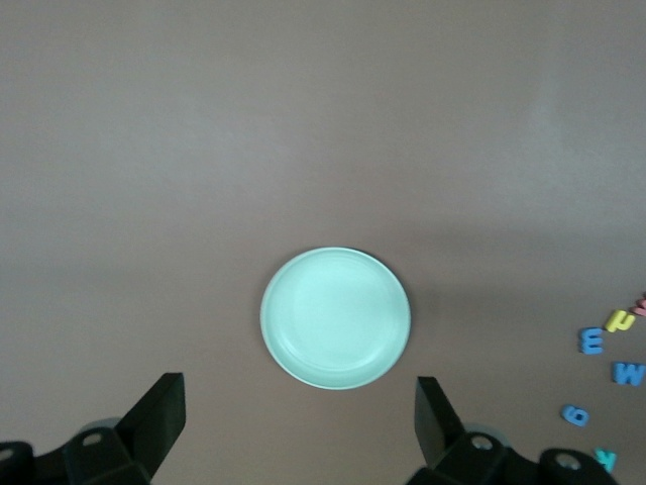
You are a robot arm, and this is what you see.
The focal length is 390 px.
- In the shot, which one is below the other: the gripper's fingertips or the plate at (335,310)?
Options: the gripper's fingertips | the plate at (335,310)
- the gripper's fingertips
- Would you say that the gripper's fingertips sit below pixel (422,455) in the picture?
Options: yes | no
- no
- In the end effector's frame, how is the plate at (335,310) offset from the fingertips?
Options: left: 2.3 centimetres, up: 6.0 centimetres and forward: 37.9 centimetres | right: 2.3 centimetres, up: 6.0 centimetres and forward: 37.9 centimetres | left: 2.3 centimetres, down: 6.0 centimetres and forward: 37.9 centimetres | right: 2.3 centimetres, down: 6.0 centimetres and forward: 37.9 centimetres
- right: 2.3 centimetres, down: 6.0 centimetres and forward: 37.9 centimetres
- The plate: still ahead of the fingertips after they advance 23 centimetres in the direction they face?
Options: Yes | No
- Yes
